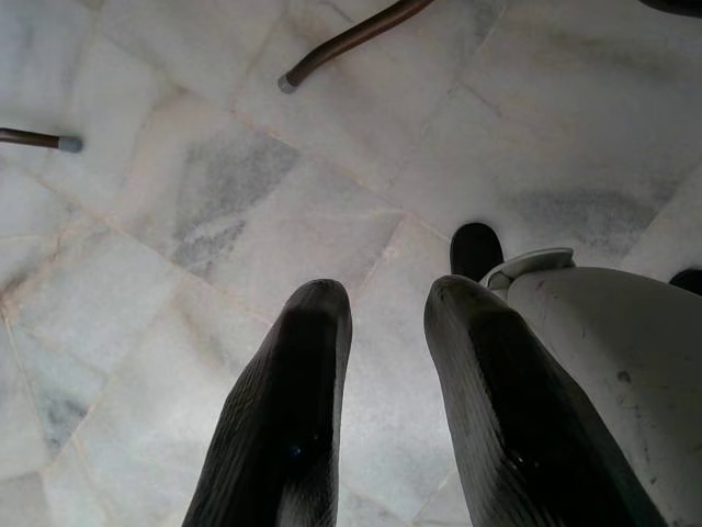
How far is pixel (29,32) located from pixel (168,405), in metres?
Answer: 0.718 m
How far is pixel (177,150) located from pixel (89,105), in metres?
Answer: 0.193 m
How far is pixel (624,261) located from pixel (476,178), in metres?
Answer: 0.236 m
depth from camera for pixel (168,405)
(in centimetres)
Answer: 76.6 cm
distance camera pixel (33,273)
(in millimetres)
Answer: 804 mm
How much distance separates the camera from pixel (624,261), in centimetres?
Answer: 63.1 cm
